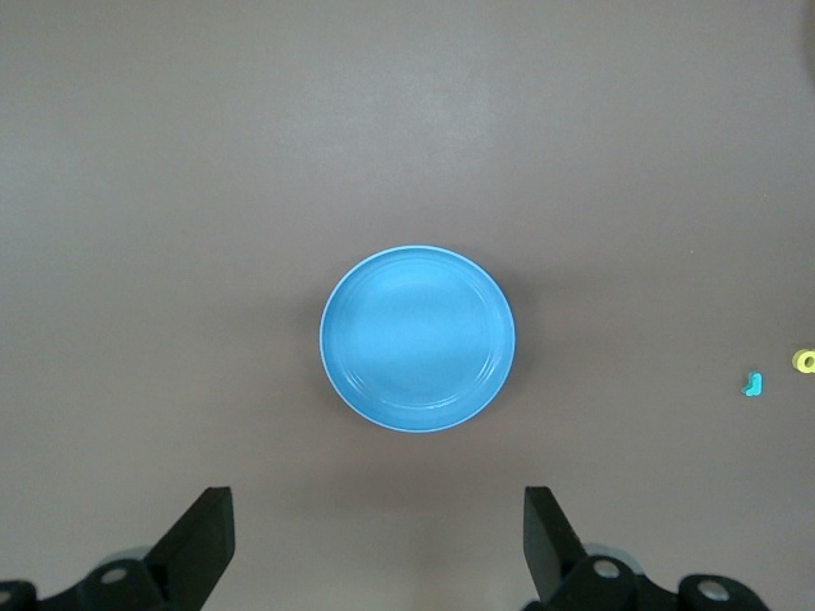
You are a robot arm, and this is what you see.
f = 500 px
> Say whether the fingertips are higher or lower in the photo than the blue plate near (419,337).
Lower
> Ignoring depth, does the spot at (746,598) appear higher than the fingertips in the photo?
No
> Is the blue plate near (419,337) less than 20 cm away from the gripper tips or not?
No
